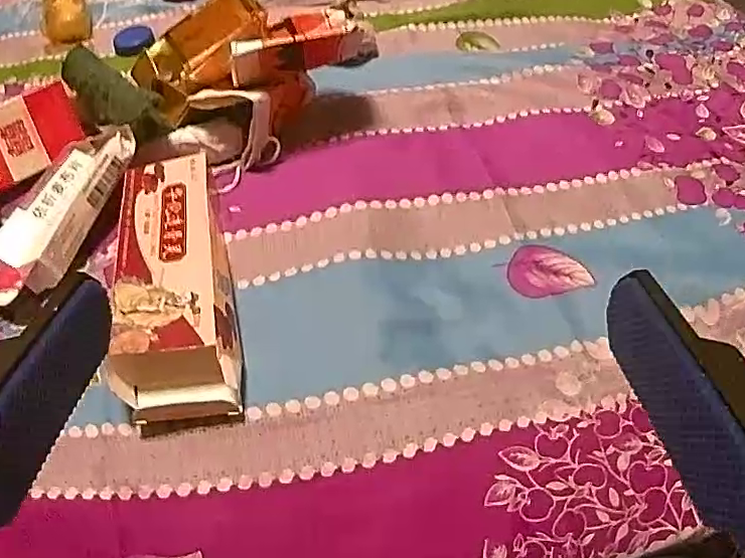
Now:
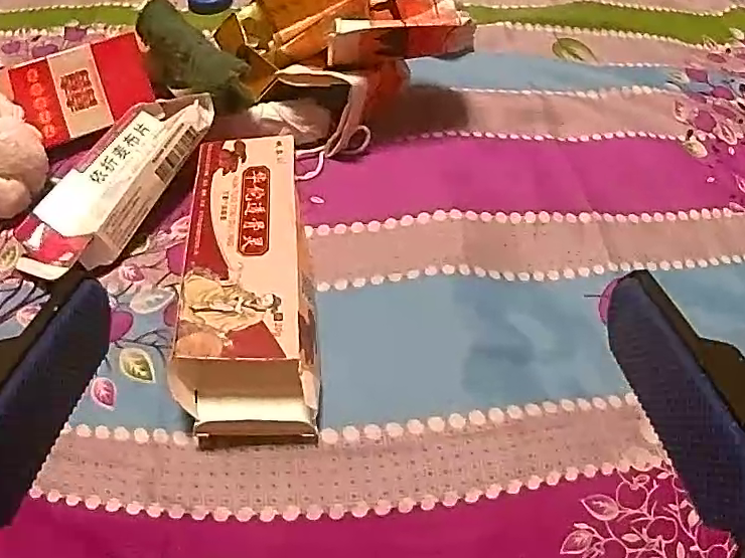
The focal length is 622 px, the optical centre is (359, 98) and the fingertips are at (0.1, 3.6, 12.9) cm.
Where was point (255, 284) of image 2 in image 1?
[175, 285]
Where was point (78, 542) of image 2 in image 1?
[45, 531]
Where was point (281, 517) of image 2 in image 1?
[216, 489]
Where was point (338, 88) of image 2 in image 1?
[242, 106]
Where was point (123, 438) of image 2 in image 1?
[76, 435]
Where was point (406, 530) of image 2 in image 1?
[332, 493]
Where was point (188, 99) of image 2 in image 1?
[112, 132]
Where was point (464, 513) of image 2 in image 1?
[384, 473]
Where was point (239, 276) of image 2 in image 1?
[161, 280]
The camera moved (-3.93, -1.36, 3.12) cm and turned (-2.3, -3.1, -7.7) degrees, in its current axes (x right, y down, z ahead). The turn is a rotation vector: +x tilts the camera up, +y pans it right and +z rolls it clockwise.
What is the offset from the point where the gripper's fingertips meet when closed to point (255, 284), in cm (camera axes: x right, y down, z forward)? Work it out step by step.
Same point in image 1: (175, 285)
Lens distortion: too large to triangulate
Depth ~ 26.2 cm
Right of the camera ~ -4.6 cm
Down from the camera ~ 8.2 cm
From the fingertips = (right, down, depth) - fingertips = (-4.6, 8.2, 26.2) - (0.1, 3.6, 12.9) = (-4.7, 4.6, 13.3) cm
Would closing now pinch that exact spot? no
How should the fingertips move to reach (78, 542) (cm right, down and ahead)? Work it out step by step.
Same point in image 1: (45, 531)
Lens distortion: too large to triangulate
Depth ~ 18.0 cm
Right of the camera ~ -11.1 cm
Down from the camera ~ 17.6 cm
From the fingertips = (right, down, depth) - fingertips = (-11.1, 17.6, 18.0) - (0.1, 3.6, 12.9) = (-11.2, 14.0, 5.1) cm
Would closing now pinch that exact spot? no
